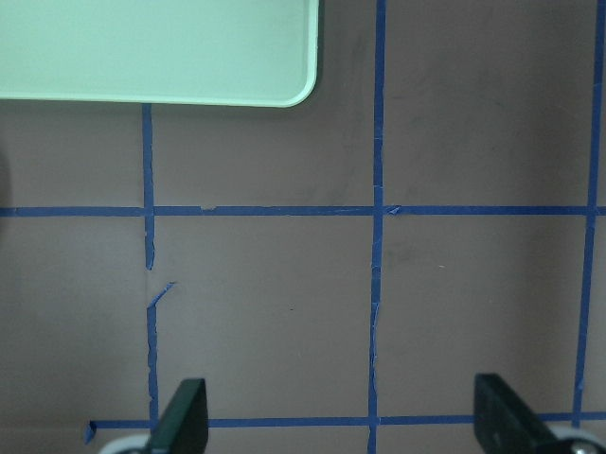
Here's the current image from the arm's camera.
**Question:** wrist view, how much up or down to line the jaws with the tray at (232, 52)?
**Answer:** The gripper's vertical error to the tray, expressed in its own frame, is 208 millimetres up.

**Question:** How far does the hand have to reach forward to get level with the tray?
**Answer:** Measured along the approach axis, the fingertips are short of the tray by 313 millimetres.

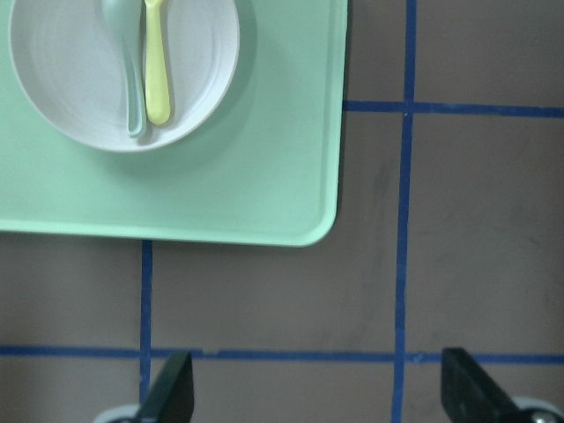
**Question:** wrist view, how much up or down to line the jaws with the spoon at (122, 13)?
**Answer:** The gripper's vertical error to the spoon at (122, 13), expressed in its own frame, is 212 millimetres up.

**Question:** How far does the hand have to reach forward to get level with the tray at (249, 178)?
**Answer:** Measured along the approach axis, the fingertips are short of the tray by 234 millimetres.

